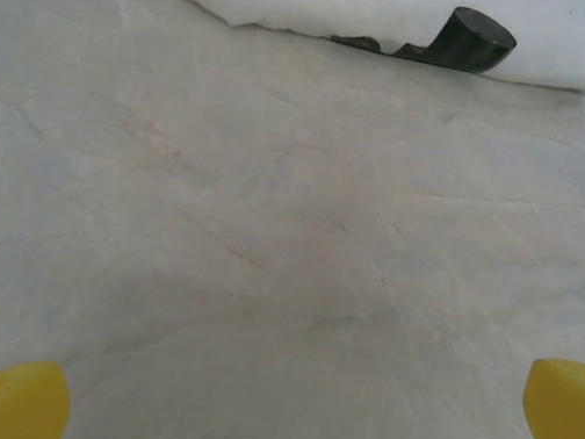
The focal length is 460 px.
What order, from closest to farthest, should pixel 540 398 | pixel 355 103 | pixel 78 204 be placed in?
pixel 540 398, pixel 78 204, pixel 355 103

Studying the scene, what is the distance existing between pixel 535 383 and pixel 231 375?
3.84 inches

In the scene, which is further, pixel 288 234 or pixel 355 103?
pixel 355 103

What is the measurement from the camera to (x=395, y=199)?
0.659 feet

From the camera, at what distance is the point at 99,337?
6.12 inches

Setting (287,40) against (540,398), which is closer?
(540,398)

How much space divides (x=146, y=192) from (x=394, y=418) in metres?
0.126

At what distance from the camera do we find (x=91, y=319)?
0.517 feet

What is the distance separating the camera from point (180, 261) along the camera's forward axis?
0.566 feet

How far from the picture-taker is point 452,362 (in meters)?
0.170

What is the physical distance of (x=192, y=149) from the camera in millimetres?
197

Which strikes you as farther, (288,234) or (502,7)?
(502,7)

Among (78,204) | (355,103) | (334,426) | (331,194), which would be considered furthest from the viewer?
(355,103)

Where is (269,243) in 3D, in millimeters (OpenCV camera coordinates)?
(-9, 9, 182)

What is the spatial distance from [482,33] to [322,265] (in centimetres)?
13.8

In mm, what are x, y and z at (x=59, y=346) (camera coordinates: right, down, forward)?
(-78, 43, 152)

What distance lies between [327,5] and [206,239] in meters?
0.125

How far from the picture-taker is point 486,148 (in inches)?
8.82

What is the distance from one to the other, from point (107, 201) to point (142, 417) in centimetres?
8.2

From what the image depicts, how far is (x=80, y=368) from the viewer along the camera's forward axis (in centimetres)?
15.0

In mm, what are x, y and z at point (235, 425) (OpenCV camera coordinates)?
(-19, 67, 149)

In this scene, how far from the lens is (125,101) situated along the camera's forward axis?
0.204 metres

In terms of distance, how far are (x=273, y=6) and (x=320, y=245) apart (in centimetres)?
11.9
